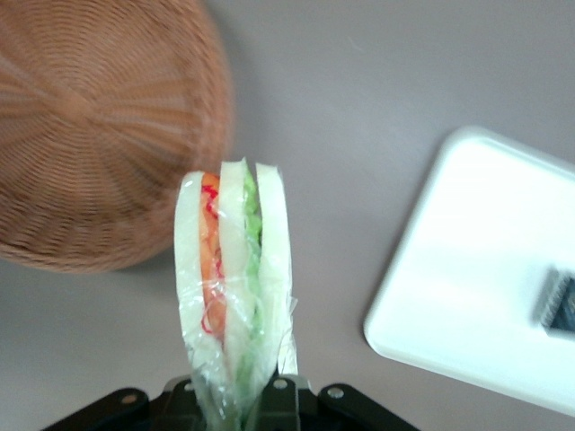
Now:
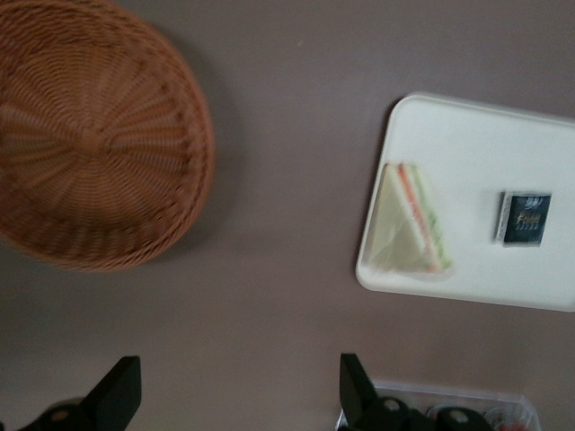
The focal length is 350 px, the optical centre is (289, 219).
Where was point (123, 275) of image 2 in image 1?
[84, 278]
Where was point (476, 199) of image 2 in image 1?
[521, 271]
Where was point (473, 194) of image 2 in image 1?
[519, 264]
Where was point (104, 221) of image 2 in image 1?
[74, 208]
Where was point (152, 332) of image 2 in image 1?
[103, 354]
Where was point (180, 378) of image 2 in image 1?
hidden
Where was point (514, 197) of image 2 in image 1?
[571, 280]
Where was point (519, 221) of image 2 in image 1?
[569, 307]
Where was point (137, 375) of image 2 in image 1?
on the gripper
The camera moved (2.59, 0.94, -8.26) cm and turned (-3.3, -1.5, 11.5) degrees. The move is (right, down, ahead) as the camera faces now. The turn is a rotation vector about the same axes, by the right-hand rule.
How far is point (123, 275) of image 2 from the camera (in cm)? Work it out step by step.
In image 1: (84, 278)
Lens distortion: small
Without the rotation = (84, 278) rotated by (3.3, 1.5, -11.5) degrees = (112, 295)
Parallax in y = 295 - 275 = 20 px
Pixels from centre = 295 - 219 = 76 px
Depth = (focal length * move down - pixels from centre * move ahead) / parallax = (350 * 0.94 - 76 * (-8.26)) / 20 = (329 - (-627.76)) / 20 = 956.76 / 20 = 47.8 cm
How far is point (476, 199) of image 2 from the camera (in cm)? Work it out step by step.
In image 1: (521, 271)
Lens distortion: small
Without the rotation = (521, 271) rotated by (3.3, 1.5, -11.5) degrees = (537, 203)
Parallax in x = 537 - 476 = 61 px
Pixels from centre = 537 - 289 = 248 px
Depth = (focal length * move right - pixels from centre * move ahead) / parallax = (350 * 2.59 - 248 * (-8.26)) / 61 = (906.5 - (-2048.48)) / 61 = 2954.98 / 61 = 48.4 cm
